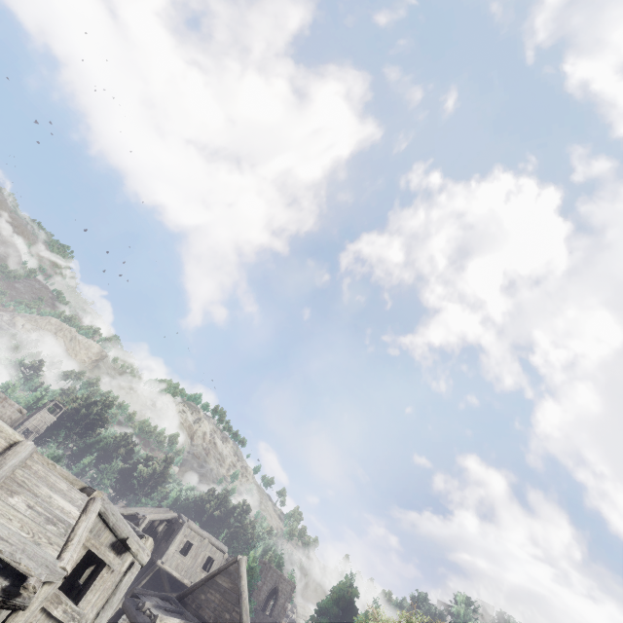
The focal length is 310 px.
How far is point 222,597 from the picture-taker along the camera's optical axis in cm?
1595

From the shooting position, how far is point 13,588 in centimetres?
620

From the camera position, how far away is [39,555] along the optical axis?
664 cm

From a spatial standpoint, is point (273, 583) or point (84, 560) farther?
point (273, 583)

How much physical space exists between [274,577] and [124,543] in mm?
43044

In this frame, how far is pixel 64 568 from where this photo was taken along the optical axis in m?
6.82

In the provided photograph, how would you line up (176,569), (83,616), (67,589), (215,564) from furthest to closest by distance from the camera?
(215,564)
(176,569)
(67,589)
(83,616)

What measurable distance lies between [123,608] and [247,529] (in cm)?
6676

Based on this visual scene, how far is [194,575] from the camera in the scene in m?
24.2

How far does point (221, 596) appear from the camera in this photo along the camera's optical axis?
16.0m

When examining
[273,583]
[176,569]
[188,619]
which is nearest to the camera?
[188,619]

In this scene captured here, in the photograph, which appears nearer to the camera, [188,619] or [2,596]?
[2,596]

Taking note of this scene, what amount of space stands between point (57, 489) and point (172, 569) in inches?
839

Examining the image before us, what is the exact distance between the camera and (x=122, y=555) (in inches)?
362

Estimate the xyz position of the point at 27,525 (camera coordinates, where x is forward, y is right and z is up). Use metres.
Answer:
(7.00, -6.37, -4.80)

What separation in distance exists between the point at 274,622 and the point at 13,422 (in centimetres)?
3553

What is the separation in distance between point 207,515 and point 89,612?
77831 millimetres

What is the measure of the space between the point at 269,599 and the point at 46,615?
4861 cm

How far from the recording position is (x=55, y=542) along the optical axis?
7.18m

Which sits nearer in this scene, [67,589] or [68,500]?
[68,500]

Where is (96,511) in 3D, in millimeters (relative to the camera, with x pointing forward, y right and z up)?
(8711, -6002, -5594)

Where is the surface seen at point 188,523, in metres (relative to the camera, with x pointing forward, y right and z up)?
(25.25, -9.98, -17.16)

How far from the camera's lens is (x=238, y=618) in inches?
562
